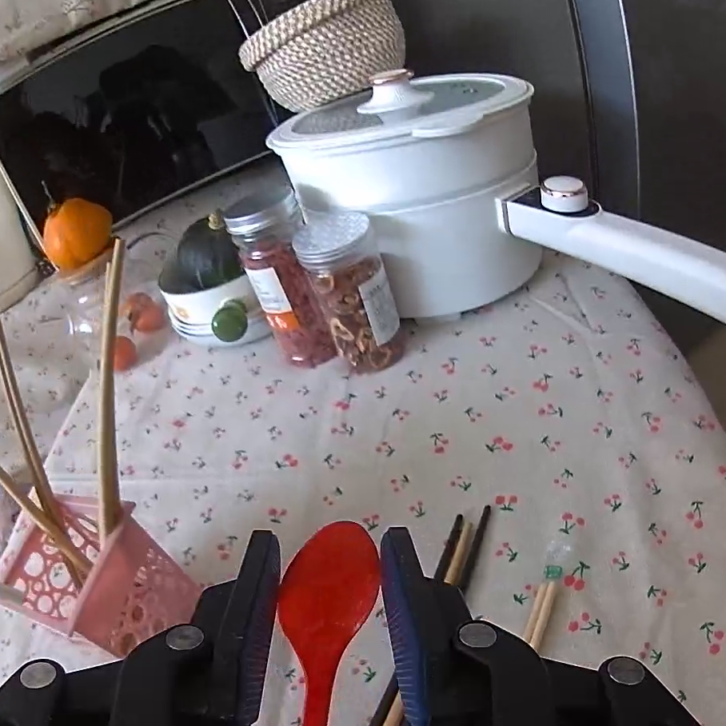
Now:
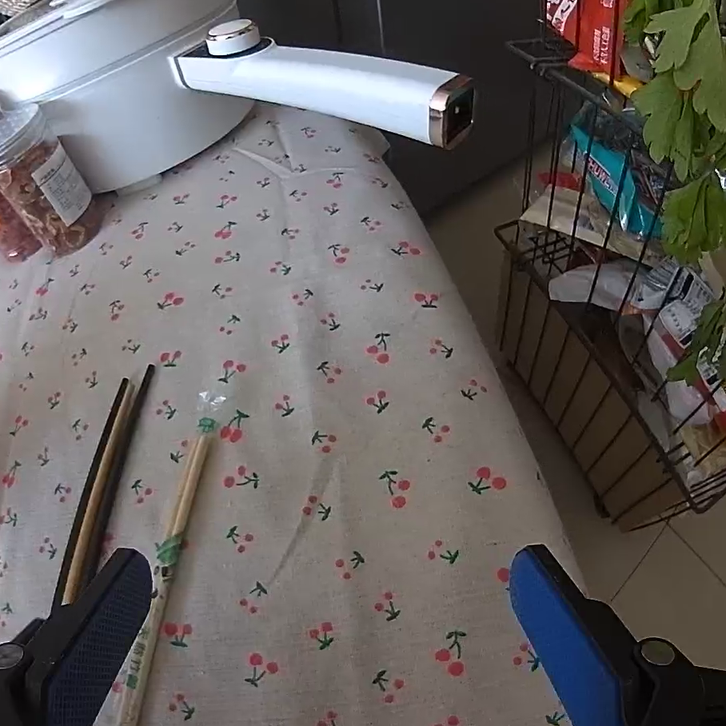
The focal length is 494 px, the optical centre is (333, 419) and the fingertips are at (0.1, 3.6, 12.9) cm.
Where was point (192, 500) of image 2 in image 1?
[541, 641]
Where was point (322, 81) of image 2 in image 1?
[661, 260]
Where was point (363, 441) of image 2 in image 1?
[687, 596]
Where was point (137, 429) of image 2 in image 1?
[477, 568]
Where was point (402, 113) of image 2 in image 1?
out of view
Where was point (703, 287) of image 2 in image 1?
out of view
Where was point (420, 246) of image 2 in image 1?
[713, 421]
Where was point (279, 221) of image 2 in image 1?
[592, 382]
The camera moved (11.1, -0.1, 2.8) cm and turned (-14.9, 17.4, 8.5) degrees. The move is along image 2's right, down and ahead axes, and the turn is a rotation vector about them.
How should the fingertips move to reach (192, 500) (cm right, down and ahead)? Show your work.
Match in image 1: (541, 641)
Lens distortion: too large to triangulate
Depth by eye ≈ 23.3 cm
Right of the camera ≈ -6.9 cm
Down from the camera ≈ 4.0 cm
From the fingertips = (right, down, depth) − fingertips = (-6.9, 4.0, 23.3) − (0.1, 3.6, 12.9) = (-7.0, 0.4, 10.4) cm
Between the fingers? no
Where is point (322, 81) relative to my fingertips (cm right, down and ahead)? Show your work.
Match in image 1: (661, 260)
Lens distortion: too large to triangulate
Depth by eye ≈ 22.5 cm
Right of the camera ≈ -0.6 cm
Down from the camera ≈ -18.5 cm
From the fingertips = (right, down, depth) − fingertips = (-0.6, -18.5, 22.5) − (0.1, 3.6, 12.9) = (-0.7, -22.1, 9.6) cm
Between the fingers? no
